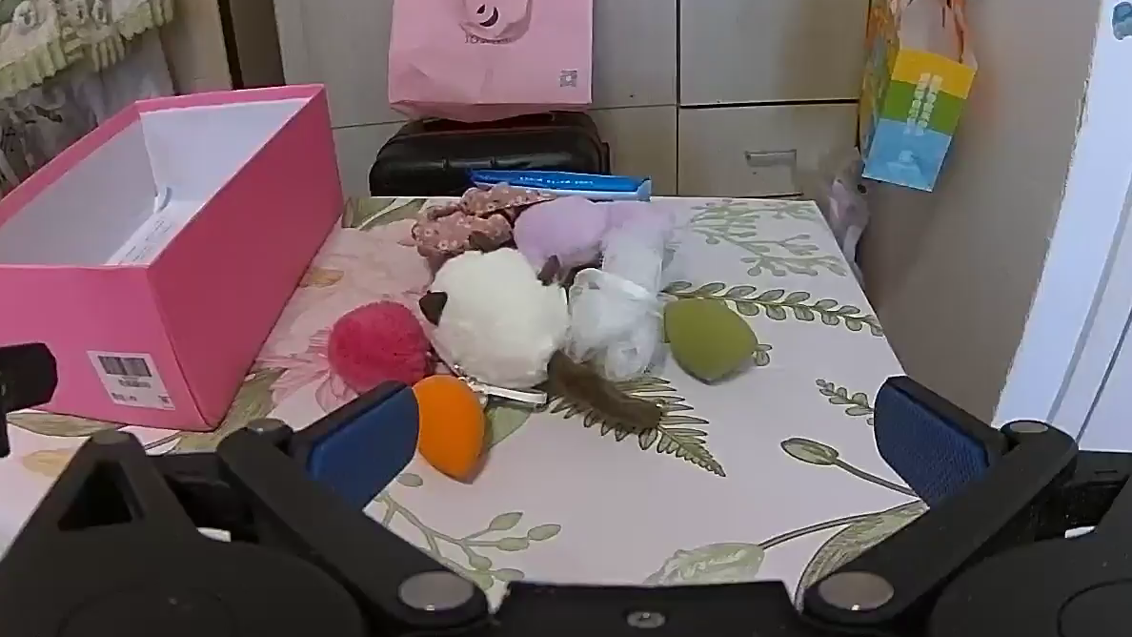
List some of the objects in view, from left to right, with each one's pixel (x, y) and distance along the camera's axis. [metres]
red plush ball: [371, 345]; 0.356 m
black case: [426, 156]; 1.022 m
white plush toy: [495, 321]; 0.353 m
green plush toy: [709, 340]; 0.379 m

